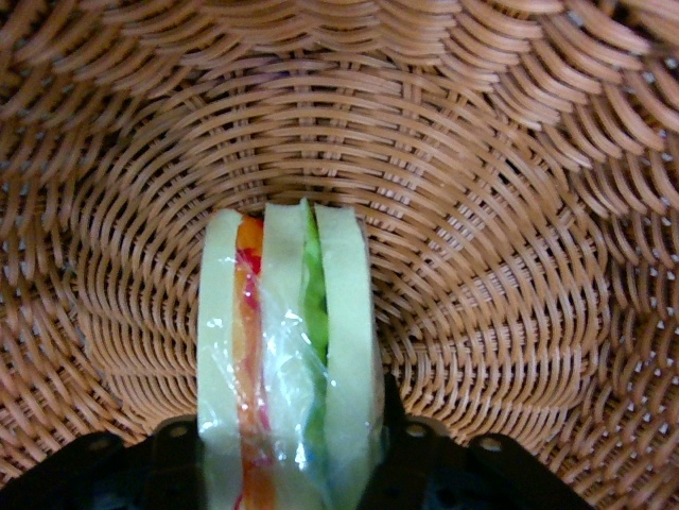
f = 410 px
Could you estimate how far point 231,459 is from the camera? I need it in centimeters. ~10.3cm
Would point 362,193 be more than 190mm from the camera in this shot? no
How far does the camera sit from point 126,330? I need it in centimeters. ~17.3cm
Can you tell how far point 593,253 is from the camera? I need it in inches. ~5.5in
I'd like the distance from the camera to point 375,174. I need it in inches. ~5.3in
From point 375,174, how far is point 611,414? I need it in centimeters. ~12.9cm
